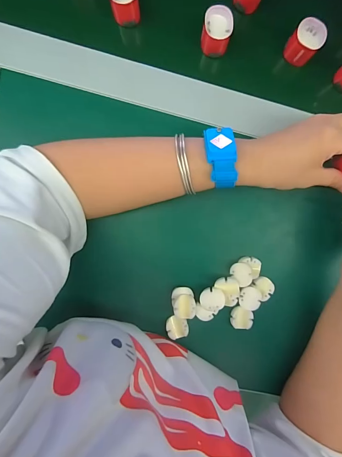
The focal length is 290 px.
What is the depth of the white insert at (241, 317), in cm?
33.7
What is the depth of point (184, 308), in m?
0.320
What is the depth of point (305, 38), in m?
0.286
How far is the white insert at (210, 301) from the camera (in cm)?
32.1
